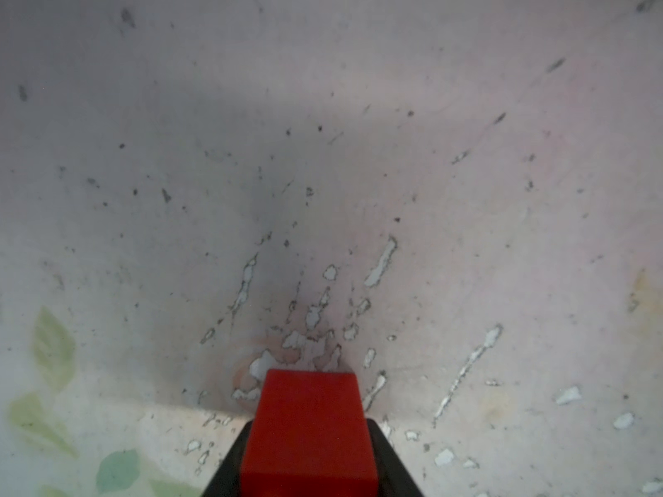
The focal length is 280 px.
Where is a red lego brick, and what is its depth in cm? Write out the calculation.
Location: (307, 452)
Endpoints: (250, 433), (369, 433)
Apparent size = 369 - 250 = 119 px
Actual size ~ 3.2 cm
Depth = focal length * actual size / apparent size = 280 * 3.2 / 119 = 7.5 cm
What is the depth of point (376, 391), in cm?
10.0
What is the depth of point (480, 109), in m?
0.076
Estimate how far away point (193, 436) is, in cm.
10.8
